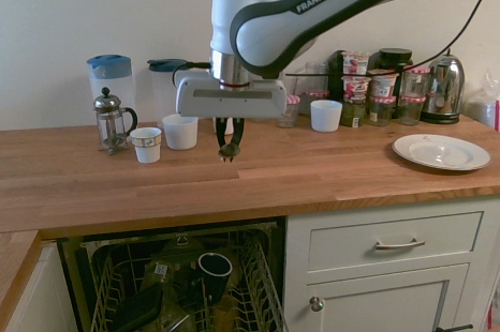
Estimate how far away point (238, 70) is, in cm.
74.1
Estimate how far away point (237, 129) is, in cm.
84.0
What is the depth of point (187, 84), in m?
0.768
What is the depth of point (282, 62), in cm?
61.9
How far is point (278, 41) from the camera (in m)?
0.596
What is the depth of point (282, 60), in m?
0.616
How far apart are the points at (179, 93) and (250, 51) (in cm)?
21.2
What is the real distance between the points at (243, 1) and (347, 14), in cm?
19.4
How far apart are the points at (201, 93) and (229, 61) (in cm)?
8.6
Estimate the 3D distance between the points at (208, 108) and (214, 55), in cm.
10.3
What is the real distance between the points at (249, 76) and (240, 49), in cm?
13.9
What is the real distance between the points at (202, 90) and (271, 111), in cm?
13.9
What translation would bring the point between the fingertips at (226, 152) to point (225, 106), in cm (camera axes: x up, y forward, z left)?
8.3, -7.5, -0.2
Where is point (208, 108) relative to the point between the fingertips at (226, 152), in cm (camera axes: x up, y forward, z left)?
7.9, -7.8, 3.0
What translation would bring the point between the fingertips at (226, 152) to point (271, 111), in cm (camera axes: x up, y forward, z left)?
7.6, -5.6, -8.9
